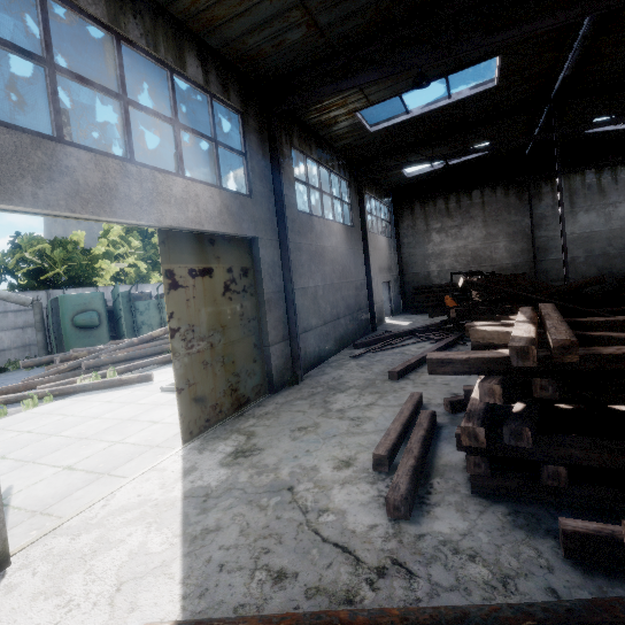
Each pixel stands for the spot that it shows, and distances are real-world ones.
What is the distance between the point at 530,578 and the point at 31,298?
2224cm

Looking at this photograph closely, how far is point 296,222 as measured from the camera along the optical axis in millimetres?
10888

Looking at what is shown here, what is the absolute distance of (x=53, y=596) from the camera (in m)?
3.69

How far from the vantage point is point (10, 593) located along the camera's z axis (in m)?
3.80

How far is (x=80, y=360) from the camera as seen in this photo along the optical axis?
14.5m

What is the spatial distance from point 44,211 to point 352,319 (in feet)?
37.9

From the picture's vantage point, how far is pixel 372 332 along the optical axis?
671 inches

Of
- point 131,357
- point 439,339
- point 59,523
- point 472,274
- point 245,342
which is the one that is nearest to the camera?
point 59,523

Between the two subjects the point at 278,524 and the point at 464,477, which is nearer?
the point at 278,524

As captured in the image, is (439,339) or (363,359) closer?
(363,359)

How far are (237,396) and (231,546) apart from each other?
14.1 ft

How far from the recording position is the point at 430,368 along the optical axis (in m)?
4.67

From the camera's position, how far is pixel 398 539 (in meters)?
3.85

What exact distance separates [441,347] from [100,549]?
32.4 ft

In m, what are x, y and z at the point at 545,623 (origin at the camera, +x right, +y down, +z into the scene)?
(1.54, 2.04, 2.49)

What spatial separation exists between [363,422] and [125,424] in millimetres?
5441

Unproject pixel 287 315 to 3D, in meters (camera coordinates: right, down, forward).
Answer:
(-0.65, 0.06, 10.02)

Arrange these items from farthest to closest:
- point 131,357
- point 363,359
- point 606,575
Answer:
point 131,357, point 363,359, point 606,575

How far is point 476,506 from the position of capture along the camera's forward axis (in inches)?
165

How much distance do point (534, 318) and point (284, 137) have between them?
27.8 feet

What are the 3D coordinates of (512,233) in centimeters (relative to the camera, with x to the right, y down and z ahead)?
(1208, -475, 2146)

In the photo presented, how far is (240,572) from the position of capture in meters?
3.68

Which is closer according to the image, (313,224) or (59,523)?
(59,523)
